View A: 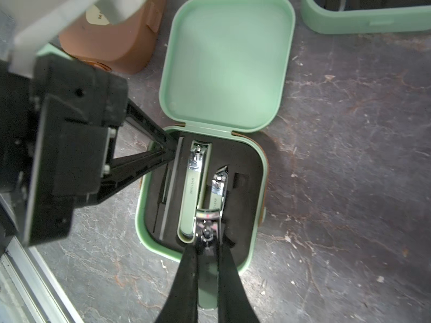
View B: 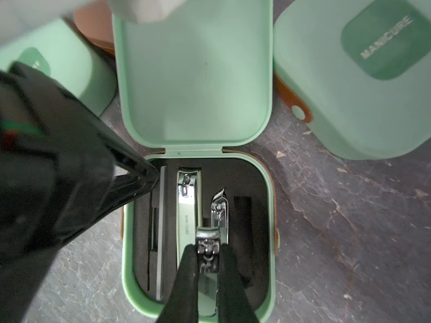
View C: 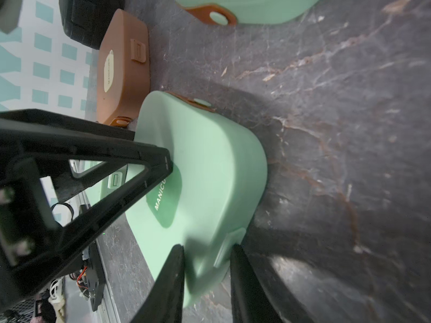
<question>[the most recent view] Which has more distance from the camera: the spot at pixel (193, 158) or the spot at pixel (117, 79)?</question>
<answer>The spot at pixel (117, 79).</answer>
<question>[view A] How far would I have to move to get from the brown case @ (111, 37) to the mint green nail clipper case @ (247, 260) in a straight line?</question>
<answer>About 22.9 centimeters.</answer>
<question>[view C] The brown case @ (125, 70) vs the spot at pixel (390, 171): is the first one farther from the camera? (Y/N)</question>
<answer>Y.</answer>
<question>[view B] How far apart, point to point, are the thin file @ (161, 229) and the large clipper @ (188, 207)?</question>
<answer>About 2.6 centimeters.</answer>
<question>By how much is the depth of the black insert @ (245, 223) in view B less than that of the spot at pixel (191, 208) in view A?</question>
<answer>2.9 centimeters.</answer>
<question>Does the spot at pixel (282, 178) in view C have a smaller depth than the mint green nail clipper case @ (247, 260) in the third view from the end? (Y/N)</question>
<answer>Y.</answer>
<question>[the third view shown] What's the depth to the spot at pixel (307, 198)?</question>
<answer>About 8.0 centimeters.</answer>
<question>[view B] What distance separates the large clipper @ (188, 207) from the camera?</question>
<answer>About 13.4 centimeters.</answer>
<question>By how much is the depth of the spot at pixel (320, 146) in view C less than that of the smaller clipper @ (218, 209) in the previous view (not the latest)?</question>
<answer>5.8 centimeters.</answer>
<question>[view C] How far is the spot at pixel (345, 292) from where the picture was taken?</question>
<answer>About 7.0 centimeters.</answer>
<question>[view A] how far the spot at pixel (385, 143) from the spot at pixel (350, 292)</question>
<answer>About 10.7 centimeters.</answer>
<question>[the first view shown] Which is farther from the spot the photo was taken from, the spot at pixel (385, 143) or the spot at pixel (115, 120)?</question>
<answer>The spot at pixel (385, 143).</answer>
